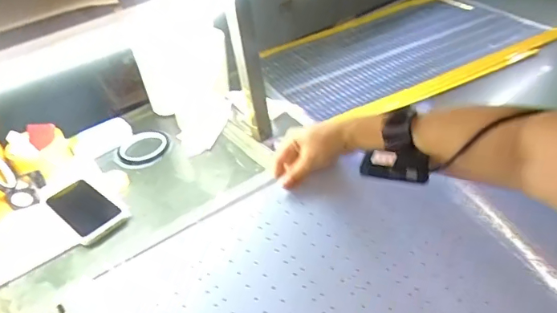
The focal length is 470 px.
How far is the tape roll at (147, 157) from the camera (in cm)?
85.4
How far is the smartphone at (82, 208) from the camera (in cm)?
73.7
